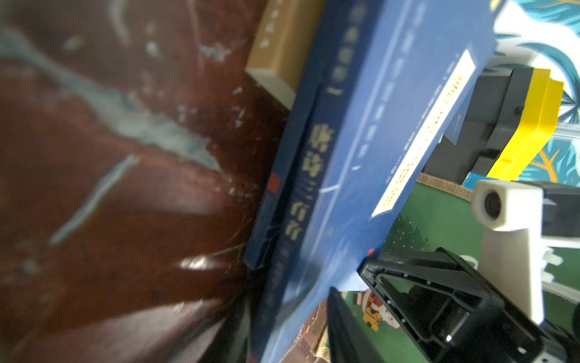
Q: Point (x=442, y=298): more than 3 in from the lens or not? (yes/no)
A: Yes.
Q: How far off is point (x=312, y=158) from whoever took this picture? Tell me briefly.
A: It's roughly 2.4 in from the lens.
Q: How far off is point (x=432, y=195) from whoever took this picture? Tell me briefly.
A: That's 10.1 in.
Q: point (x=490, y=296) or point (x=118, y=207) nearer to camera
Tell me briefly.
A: That would be point (x=118, y=207).
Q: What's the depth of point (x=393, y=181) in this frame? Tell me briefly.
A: Its depth is about 4.3 in.
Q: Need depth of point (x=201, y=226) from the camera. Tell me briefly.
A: It's 2.7 in away.
